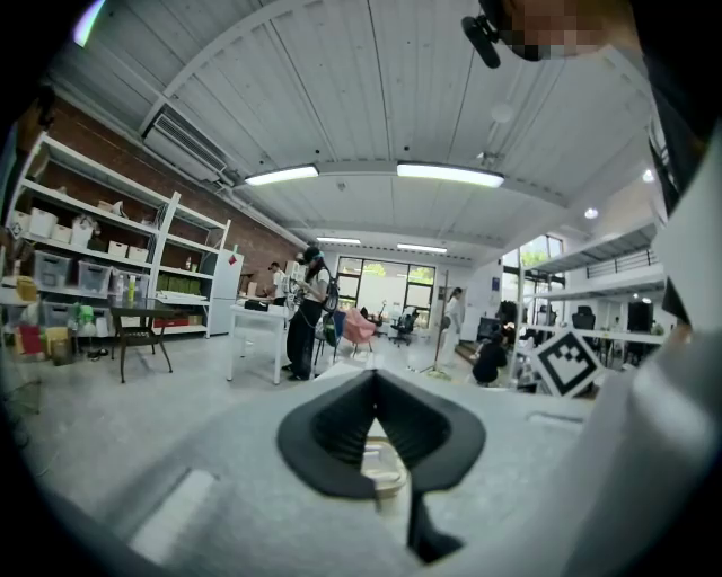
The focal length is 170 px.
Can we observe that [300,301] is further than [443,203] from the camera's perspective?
No

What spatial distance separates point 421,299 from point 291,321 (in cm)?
355.0

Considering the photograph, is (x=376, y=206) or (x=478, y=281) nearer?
(x=376, y=206)

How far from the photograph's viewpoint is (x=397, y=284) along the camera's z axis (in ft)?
15.113

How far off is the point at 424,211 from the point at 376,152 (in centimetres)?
154.3

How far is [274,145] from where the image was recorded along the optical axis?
1718mm

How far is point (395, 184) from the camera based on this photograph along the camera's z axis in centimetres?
236.8

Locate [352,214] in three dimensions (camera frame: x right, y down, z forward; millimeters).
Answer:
(-324, -1601, 3530)

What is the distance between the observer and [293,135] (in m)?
1.578

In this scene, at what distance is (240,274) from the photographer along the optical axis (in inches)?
127.49

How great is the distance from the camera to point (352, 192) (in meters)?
2.722

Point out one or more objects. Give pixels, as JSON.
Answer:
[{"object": "tub", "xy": [387, 470]}]

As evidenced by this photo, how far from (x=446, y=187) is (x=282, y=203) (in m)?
3.190

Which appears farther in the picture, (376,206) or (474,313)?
(474,313)

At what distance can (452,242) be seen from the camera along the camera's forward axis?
3.943m

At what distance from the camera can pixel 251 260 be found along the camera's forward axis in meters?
3.469

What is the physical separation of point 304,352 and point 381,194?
266.7cm

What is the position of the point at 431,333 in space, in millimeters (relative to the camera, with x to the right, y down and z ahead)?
(1752, 1237, 4424)
